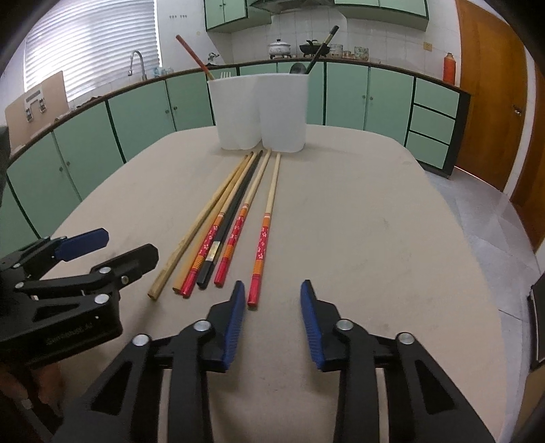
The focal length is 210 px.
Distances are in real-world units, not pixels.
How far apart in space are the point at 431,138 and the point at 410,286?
1.697 meters

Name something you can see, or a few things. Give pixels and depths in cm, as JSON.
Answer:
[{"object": "holders", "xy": [258, 112], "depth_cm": 27.2}]

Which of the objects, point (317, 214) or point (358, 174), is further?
point (358, 174)

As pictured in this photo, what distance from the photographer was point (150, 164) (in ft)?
1.049

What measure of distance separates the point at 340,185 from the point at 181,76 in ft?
5.689

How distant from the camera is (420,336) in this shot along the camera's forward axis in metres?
0.095

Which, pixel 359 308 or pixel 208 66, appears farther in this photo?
pixel 208 66

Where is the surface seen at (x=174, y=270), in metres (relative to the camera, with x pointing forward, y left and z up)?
(0.148, 0.076, -0.030)

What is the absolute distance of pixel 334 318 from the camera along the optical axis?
3.39 inches

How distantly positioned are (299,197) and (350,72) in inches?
65.24

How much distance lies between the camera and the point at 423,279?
126mm

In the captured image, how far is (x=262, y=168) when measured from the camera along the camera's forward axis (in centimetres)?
25.3

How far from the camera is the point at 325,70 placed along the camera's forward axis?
50.49 inches

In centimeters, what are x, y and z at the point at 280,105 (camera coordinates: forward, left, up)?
(24.7, -1.0, 17.1)

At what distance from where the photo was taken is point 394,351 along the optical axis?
6.1 cm

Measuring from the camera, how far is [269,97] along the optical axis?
0.795 ft

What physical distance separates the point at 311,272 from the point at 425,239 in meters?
0.116

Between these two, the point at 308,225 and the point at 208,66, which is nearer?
the point at 308,225
